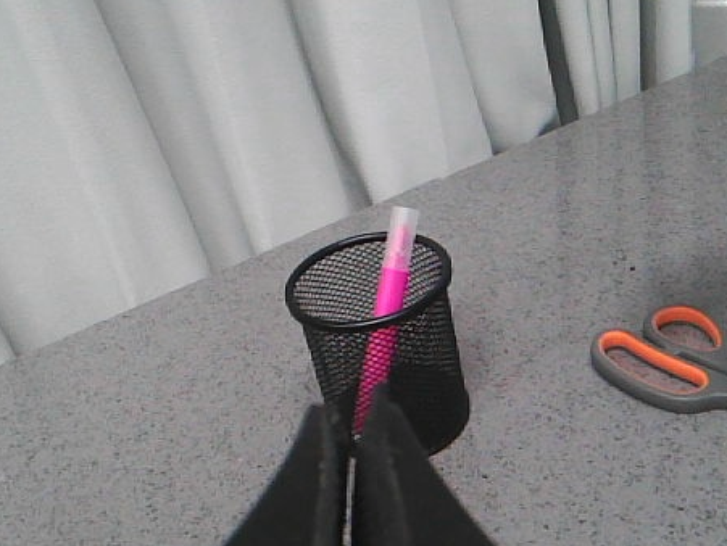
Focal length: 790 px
How far off is the spot at pixel (716, 339) from whoever took this picture (m)? Answer: approx. 0.453 meters
The spot at pixel (511, 522) to the spot at pixel (466, 157), how far (m)? Answer: approx. 0.398 meters
Say which is nearer to the lens: the spot at pixel (144, 153) or the spot at pixel (376, 451). Answer: the spot at pixel (376, 451)
I'd like the distance from the camera to the spot at pixel (511, 522). Use m. Answer: approx. 0.386 meters
what depth is the spot at pixel (466, 157) at
Use m. Answer: approx. 0.714 meters
Is the spot at pixel (524, 190) or is the spot at pixel (632, 292) the farther one from the camera? Answer: the spot at pixel (524, 190)
How far is the spot at pixel (376, 451) away from the spot at pixel (632, 292) (m)? Answer: approx. 0.454 meters
